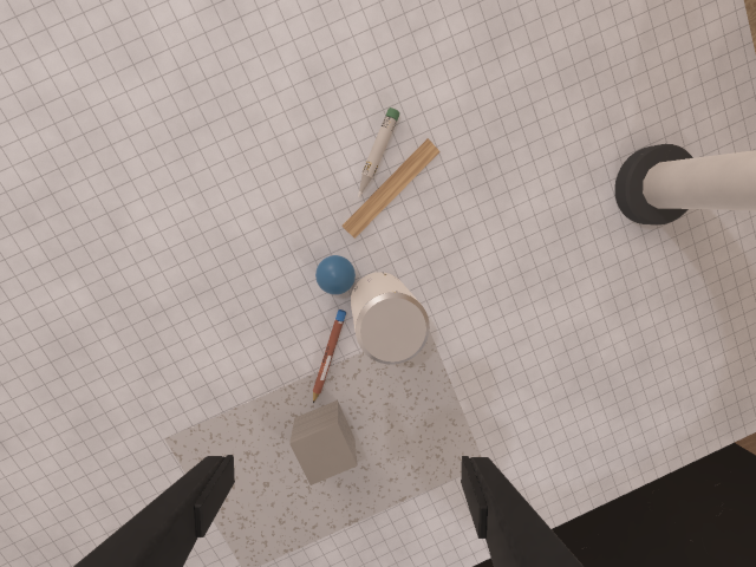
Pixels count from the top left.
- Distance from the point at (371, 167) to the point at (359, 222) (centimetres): 6
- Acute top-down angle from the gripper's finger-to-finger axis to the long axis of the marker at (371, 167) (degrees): 67
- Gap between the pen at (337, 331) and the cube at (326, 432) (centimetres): 1
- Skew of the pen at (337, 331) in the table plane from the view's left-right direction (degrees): 72
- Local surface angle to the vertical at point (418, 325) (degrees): 89
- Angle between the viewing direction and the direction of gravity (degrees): 12
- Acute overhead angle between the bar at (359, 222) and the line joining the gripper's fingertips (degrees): 45
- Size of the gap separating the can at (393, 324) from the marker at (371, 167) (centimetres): 9
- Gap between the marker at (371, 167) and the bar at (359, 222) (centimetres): 1
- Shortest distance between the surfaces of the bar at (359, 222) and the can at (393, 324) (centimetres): 4
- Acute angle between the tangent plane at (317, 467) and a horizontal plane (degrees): 0
